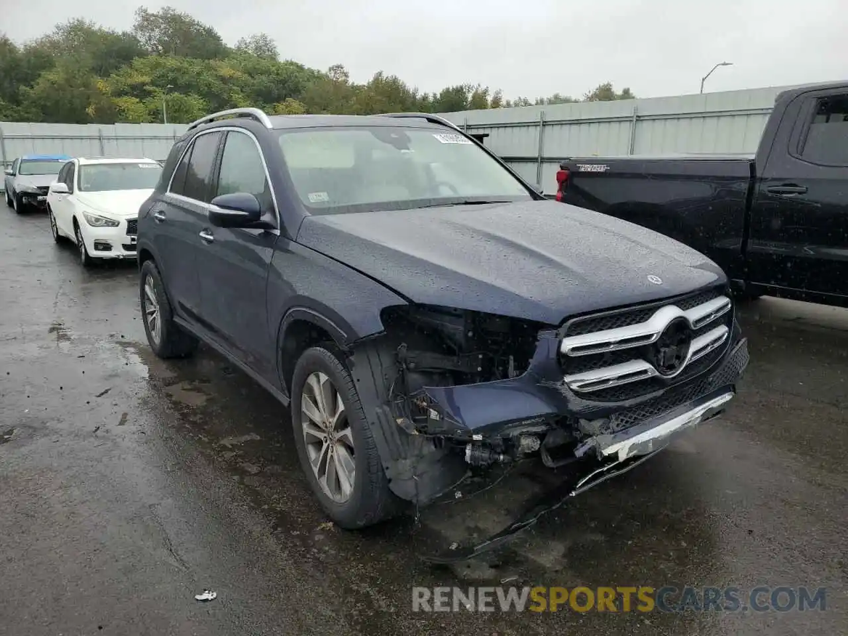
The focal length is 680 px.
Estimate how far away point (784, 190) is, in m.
5.609
